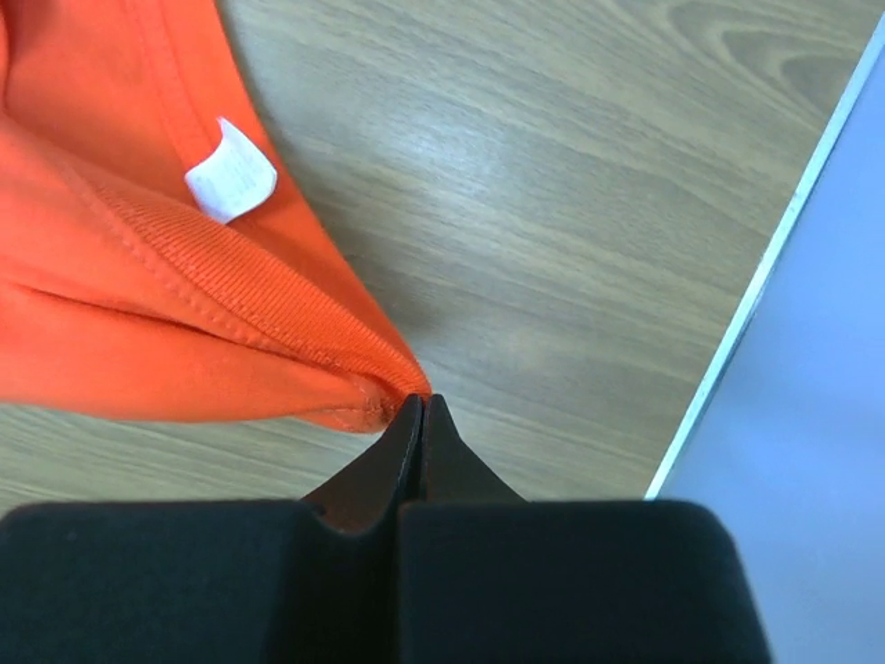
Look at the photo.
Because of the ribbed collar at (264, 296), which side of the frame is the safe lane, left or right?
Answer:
Right
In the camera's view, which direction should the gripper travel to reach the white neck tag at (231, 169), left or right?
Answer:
Left
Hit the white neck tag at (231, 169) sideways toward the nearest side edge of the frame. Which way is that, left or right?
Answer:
Left
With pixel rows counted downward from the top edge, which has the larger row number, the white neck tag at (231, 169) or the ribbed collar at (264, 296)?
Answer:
The ribbed collar
